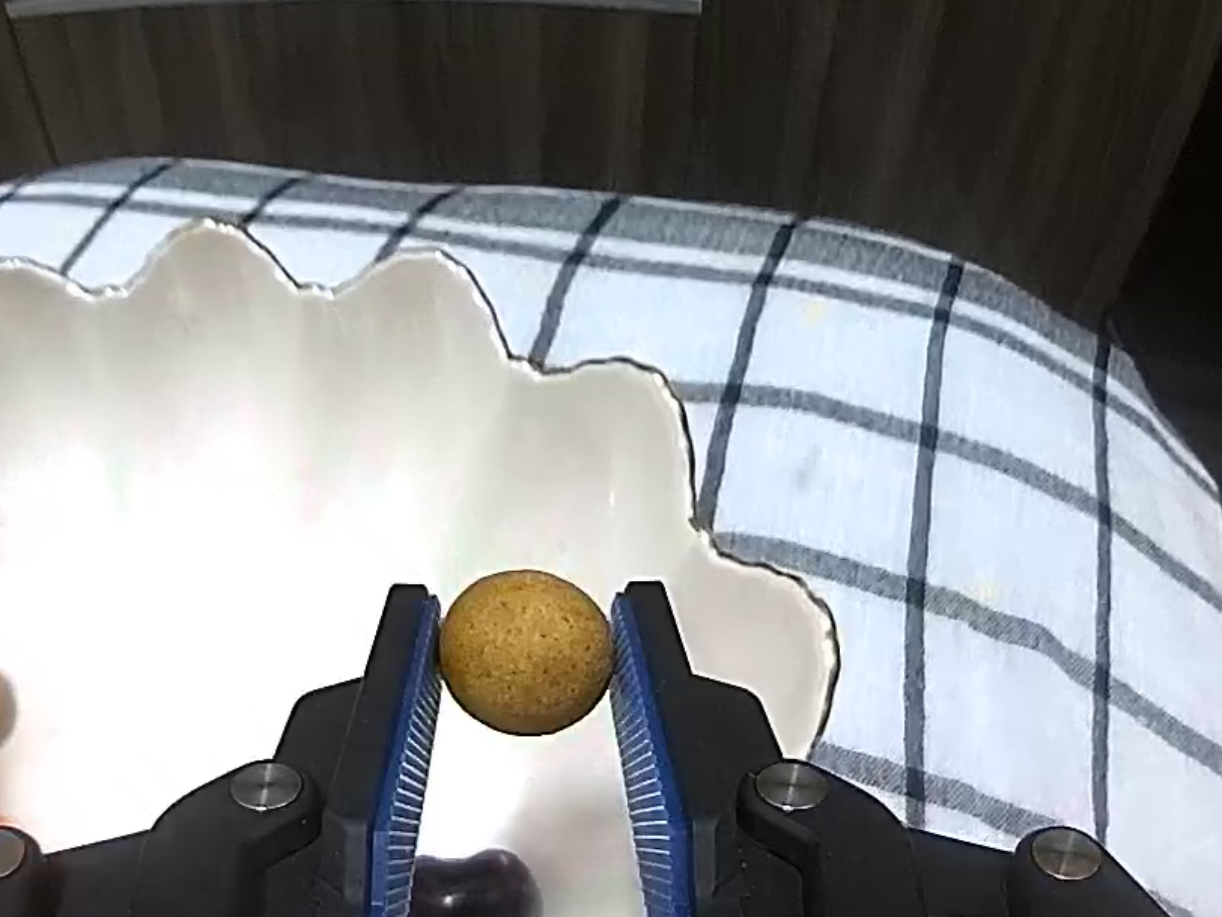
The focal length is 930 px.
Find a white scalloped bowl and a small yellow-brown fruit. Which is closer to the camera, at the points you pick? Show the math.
White scalloped bowl: at (163, 494), depth: about 23.8 cm
Small yellow-brown fruit: at (522, 651), depth: about 10.4 cm
Depths: 10.4 < 23.8
Closer to the camera: small yellow-brown fruit
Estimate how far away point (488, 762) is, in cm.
19.7
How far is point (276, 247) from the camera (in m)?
0.324
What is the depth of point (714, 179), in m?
0.738
